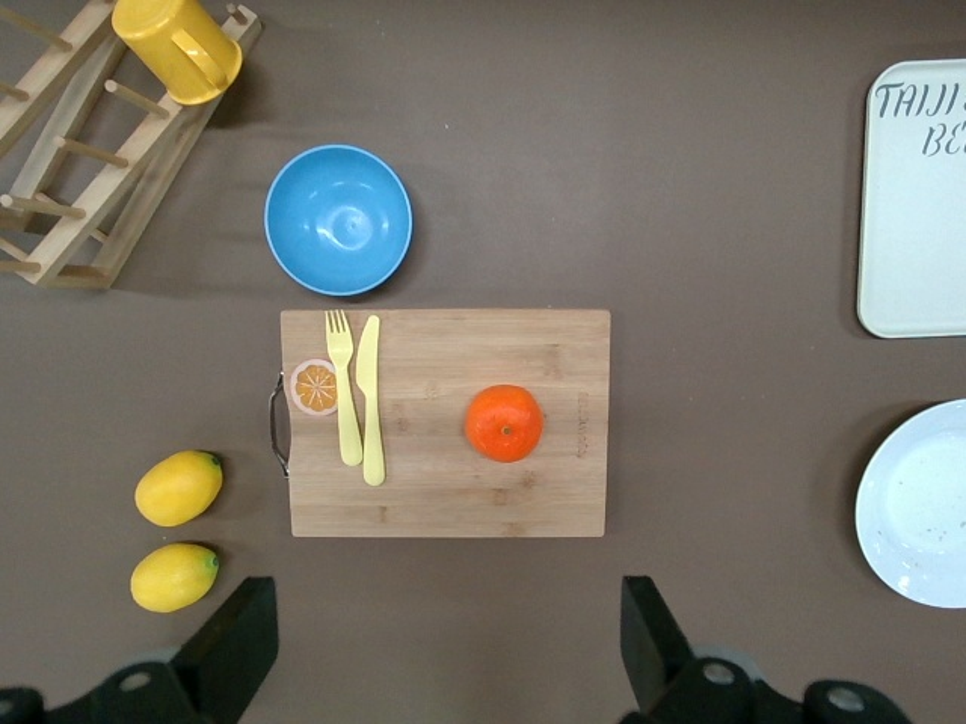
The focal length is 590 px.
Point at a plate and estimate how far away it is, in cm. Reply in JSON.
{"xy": [910, 504], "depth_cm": 61.6}
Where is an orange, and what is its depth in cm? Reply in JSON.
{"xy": [504, 415], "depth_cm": 53.7}
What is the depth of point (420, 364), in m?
0.587
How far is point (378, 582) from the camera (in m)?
0.627
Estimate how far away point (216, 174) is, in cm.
57.4
